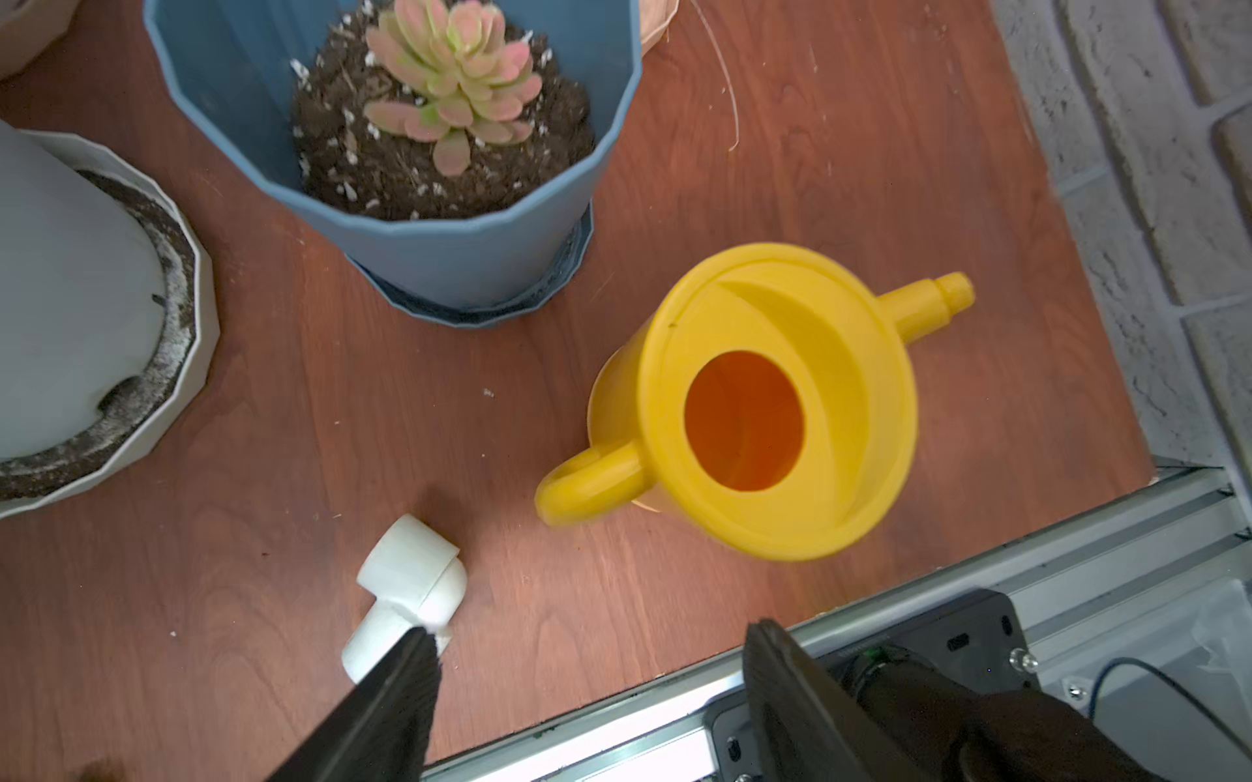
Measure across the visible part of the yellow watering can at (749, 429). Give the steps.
True size ≈ 9.0 cm
Opposite edges: (730, 546), (780, 243)
Size in pixels = √((780 - 730)² + (546 - 243)²) = 307 px
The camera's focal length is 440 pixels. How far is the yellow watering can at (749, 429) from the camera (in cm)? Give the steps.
Distance = focal length × true size / size in pixels = 440 × 9.0 / 307 = 12.9 cm
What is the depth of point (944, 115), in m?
0.344
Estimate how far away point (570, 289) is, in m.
0.273
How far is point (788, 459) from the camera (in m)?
0.141
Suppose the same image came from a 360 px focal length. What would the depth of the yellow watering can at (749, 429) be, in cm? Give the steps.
Distance = focal length × true size / size in pixels = 360 × 9.0 / 307 = 10.6 cm
